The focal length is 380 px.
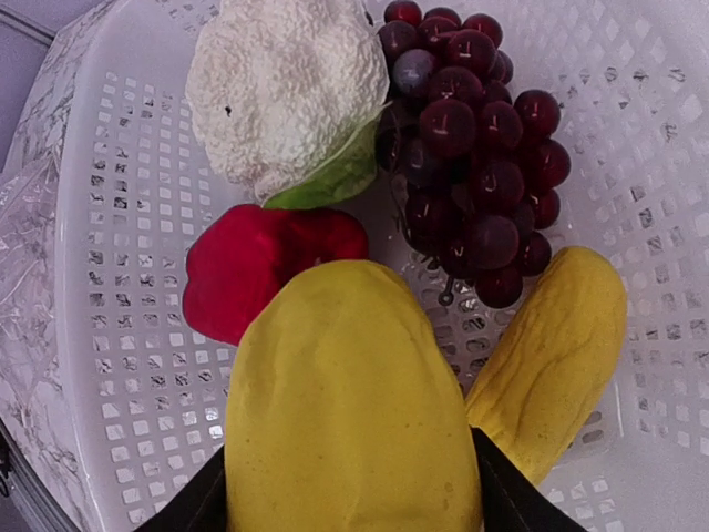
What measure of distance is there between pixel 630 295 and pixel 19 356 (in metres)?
0.630

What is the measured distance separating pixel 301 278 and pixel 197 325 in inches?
3.26

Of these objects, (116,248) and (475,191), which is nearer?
(475,191)

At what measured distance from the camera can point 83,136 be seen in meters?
0.162

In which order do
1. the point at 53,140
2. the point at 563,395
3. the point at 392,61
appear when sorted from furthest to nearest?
the point at 53,140 > the point at 392,61 > the point at 563,395

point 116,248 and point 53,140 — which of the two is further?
point 53,140

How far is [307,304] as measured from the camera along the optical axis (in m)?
0.090

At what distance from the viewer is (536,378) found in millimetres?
122

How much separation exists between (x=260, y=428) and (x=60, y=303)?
135 mm

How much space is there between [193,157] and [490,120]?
18.0 cm

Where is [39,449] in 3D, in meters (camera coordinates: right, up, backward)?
(-0.391, -0.237, -0.338)

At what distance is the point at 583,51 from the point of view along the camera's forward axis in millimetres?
163

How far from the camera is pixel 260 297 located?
133 millimetres

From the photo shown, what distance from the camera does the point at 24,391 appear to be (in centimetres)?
36.1

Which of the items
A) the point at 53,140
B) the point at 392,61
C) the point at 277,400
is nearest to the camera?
the point at 277,400

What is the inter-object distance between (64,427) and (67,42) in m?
0.613

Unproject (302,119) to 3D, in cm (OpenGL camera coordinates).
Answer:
(-1.5, 5.2, -13.1)

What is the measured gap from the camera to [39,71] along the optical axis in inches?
20.15

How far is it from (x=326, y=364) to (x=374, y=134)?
0.332 ft

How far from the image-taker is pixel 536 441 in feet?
0.382

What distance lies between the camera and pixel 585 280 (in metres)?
0.127

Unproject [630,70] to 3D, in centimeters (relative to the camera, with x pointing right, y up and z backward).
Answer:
(15.8, 10.7, -15.1)
